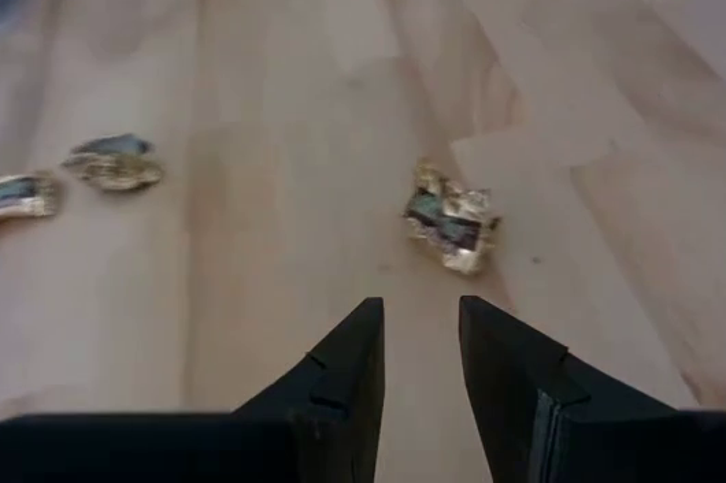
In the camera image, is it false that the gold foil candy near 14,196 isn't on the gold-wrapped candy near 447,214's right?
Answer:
no
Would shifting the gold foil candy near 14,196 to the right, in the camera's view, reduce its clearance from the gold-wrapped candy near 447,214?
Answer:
yes
